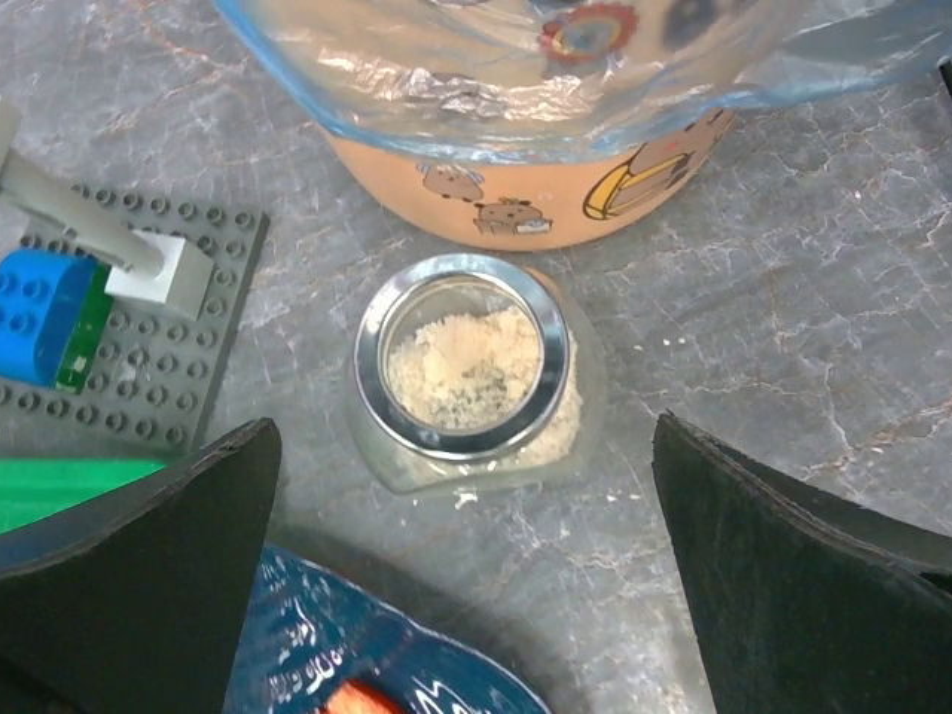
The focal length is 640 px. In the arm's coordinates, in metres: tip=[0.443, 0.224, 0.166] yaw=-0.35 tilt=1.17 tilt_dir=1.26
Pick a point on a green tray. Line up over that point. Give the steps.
Green tray: pixel (11, 494)
Going straight down, the gripper lands at: (481, 459)
Offset right in the picture ≈ -0.209 m
Offset up in the picture ≈ -0.003 m
Picture right, in the arm's axes = (cos(yaw), sin(yaw)) = (cos(-0.35), sin(-0.35)) = (0.939, -0.343)
Picture up, in the arm's axes = (-sin(yaw), cos(yaw)) = (0.343, 0.939)
Move = offset right × picture right + offset up × picture up = -0.209 × (0.939, -0.343) + (-0.003) × (0.343, 0.939) = (-0.197, 0.069) m
Goal = tip + move = (0.443, 0.224) + (-0.197, 0.069) = (0.246, 0.293) m
Distance to move = √((-0.197)² + 0.069²) = 0.209 m
Lined up before the move (within 0.02 m)? 0.209 ≥ 0.02, so no
